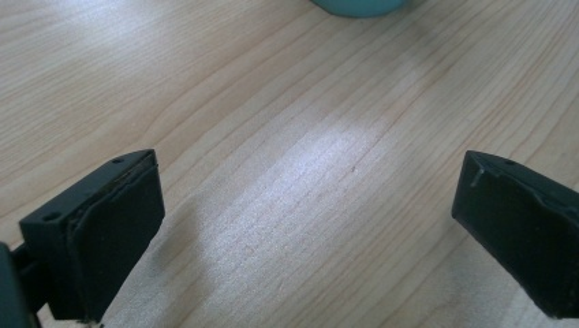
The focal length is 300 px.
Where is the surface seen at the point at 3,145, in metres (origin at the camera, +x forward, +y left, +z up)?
(0.120, 0.116, 0.008)

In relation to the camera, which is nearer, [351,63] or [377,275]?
[377,275]

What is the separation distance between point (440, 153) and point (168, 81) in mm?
123

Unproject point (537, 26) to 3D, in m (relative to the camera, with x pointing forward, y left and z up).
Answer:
(0.157, -0.132, 0.073)

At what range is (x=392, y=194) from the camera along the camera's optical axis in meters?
0.114

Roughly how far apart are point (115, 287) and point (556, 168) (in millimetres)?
159

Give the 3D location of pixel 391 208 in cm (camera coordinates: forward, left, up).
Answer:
(11.1, -3.8, -1.7)

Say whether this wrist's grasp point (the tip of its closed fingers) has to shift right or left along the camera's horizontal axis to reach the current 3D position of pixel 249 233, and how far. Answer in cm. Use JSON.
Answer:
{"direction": "left", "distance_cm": 2.4}

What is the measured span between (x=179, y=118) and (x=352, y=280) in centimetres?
9.5

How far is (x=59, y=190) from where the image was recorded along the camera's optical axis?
0.112 meters

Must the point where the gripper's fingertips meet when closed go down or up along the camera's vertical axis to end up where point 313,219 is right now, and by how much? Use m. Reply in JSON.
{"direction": "down", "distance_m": 0.018}

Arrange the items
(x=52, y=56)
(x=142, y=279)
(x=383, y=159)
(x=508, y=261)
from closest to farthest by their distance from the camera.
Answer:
(x=508, y=261)
(x=142, y=279)
(x=383, y=159)
(x=52, y=56)

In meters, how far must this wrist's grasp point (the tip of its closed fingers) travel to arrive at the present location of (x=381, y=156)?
0.030

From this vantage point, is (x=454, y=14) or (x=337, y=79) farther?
(x=454, y=14)

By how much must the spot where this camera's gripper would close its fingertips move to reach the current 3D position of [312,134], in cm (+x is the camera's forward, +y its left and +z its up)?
(1.3, 0.0, 1.4)

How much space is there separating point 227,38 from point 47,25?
0.093 meters

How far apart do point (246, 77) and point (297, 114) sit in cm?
3.1

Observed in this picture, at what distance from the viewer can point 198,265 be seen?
101 millimetres

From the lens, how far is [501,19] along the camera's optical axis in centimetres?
15.9

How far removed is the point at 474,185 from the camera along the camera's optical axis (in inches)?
3.03

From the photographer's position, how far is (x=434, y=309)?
9.7 cm

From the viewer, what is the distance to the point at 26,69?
0.451 ft

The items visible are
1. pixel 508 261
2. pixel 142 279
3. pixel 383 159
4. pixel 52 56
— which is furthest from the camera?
pixel 52 56

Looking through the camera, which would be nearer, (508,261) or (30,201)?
(508,261)

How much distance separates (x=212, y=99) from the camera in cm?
13.2

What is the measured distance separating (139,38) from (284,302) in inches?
5.50

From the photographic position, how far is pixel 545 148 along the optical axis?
0.124 metres
